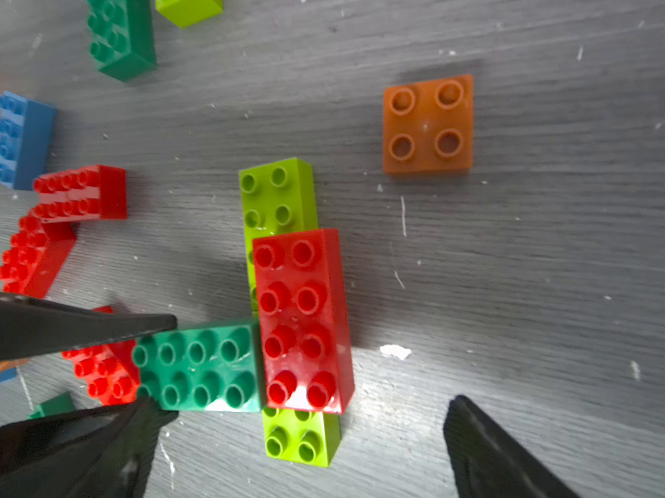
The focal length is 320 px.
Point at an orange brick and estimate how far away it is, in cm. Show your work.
Pixel: (427, 109)
Edge pixels: (383, 124), (472, 124)
Size in the image = 472 − 383 = 89 px
True size ≈ 3.2 cm
Distance = focal length × true size ÷ size in the image = 320 × 3.2 ÷ 89 = 11.5 cm
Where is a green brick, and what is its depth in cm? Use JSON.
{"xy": [201, 367], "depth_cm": 13.7}
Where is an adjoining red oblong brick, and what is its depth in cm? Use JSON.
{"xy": [300, 266], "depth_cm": 12.1}
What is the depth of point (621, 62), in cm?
11.2
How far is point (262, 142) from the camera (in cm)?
17.4
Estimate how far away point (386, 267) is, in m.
0.147
